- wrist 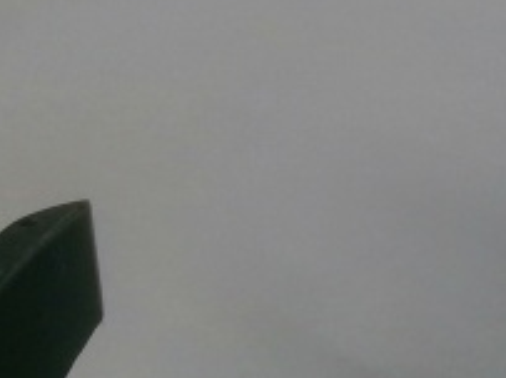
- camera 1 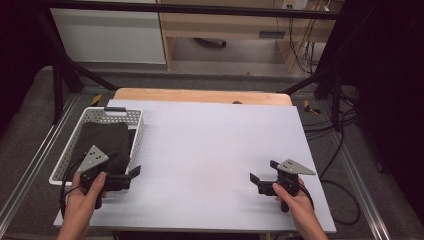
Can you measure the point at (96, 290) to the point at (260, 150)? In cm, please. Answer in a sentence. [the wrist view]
The estimated distance from the point at (260, 150) to the point at (96, 290) is 12.7 cm.
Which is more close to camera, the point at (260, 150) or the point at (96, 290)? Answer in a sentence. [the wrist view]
Of the point at (260, 150) and the point at (96, 290), the one in front from the camera's view is the point at (96, 290).
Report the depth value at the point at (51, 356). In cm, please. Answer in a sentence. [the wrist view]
The range from the camera to the point at (51, 356) is 7.9 cm.
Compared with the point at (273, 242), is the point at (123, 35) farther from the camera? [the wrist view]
Yes.
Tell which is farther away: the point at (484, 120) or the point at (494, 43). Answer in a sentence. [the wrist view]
From the camera's viewpoint, the farther of the point at (484, 120) and the point at (494, 43) is the point at (494, 43).
